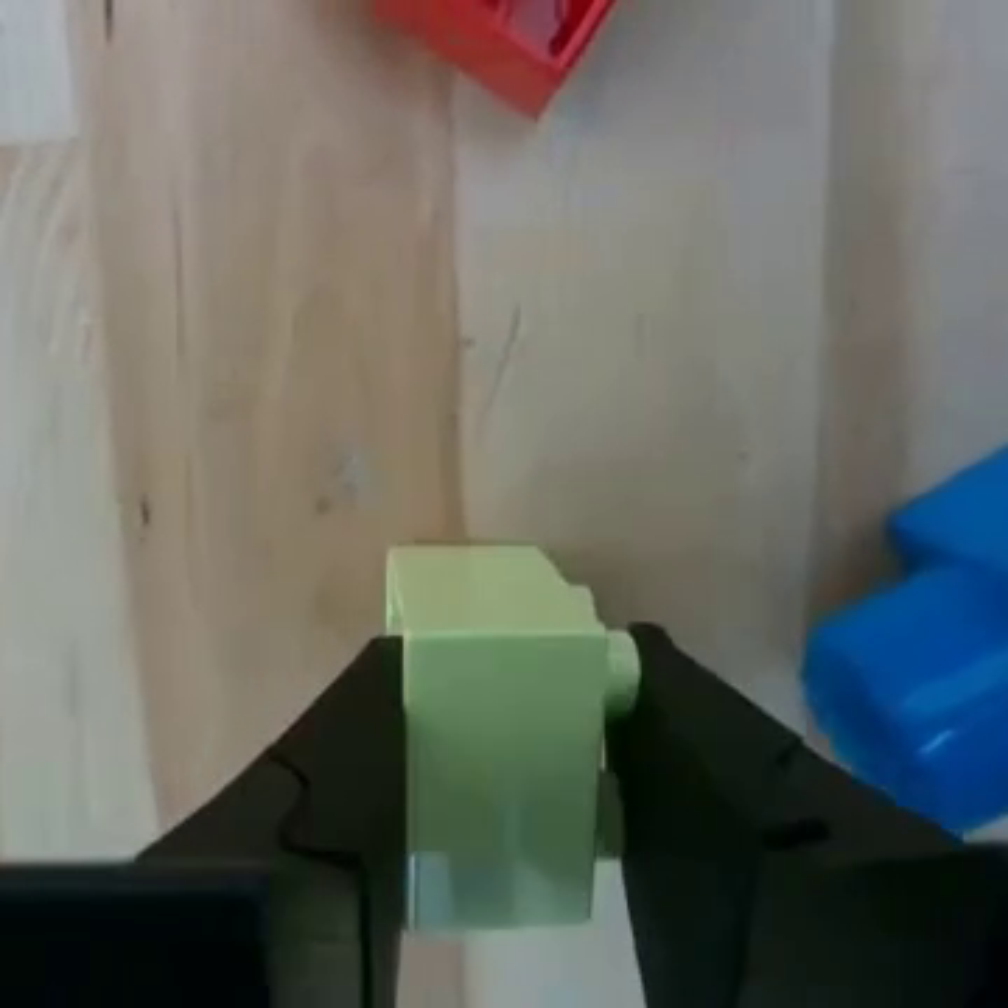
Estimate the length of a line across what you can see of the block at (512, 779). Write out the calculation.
Physical size ≈ 4.1 cm
Opposite edges: (512, 547), (512, 928)
Size in the image = 928 - 547 = 381 px
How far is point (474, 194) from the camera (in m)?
0.105
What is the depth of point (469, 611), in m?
0.091
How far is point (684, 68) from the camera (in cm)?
10.2
